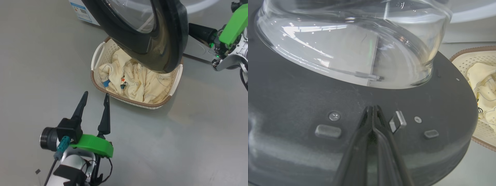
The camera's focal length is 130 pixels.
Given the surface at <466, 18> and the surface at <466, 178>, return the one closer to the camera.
surface at <466, 18>
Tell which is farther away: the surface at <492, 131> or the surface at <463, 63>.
surface at <463, 63>
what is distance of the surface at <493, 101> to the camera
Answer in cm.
35.2
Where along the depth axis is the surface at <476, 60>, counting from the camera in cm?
36.9
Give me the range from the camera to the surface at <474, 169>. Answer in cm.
41.5
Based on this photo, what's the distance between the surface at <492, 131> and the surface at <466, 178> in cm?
22.0
